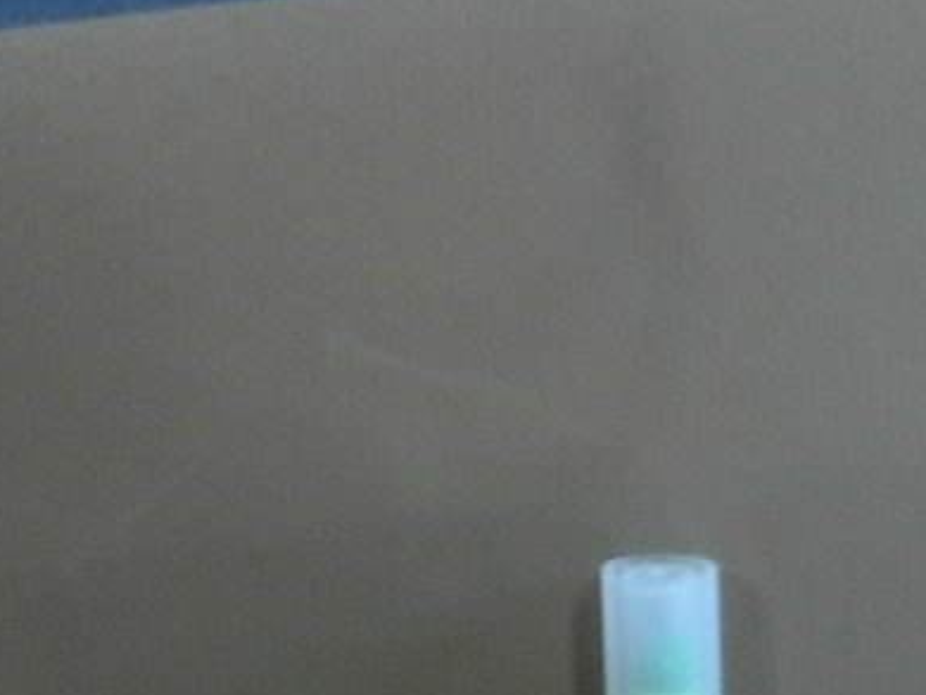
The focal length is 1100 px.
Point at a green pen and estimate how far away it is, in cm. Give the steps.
Position in the image: (663, 641)
Endpoints: (607, 692), (721, 689)
Span in the image = sqrt((721 - 607)^2 + (692 - 689)^2) = 114 px
Real span: about 1.5 cm
Distance from the camera = focal length * real span / span in the image = 1100 * 1.5 / 114 = 14.5 cm
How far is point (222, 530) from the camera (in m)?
0.156
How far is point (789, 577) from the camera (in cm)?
15.6
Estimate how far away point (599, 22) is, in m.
0.158
